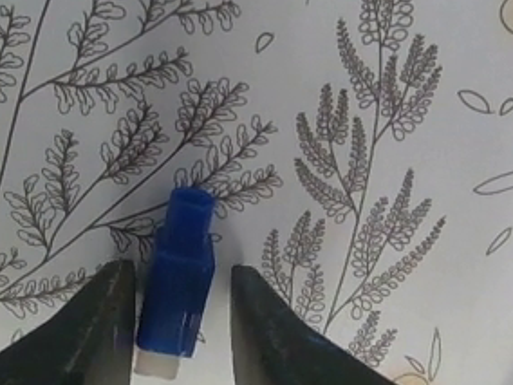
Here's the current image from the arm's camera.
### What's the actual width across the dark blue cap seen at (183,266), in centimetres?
1.2 centimetres

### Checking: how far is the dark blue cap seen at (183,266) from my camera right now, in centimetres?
14.2 centimetres

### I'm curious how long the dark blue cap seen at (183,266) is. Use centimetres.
3.6 centimetres

